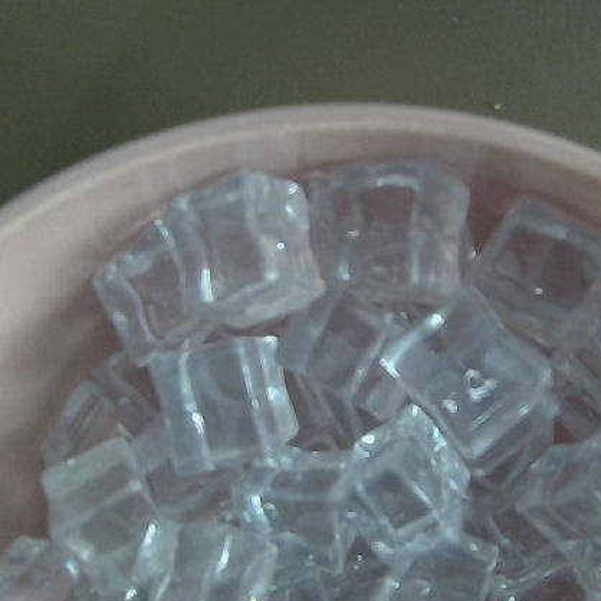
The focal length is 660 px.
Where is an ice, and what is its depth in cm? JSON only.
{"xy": [227, 411], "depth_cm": 13.5}
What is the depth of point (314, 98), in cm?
19.1
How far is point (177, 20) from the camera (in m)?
0.185
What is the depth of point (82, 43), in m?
0.186
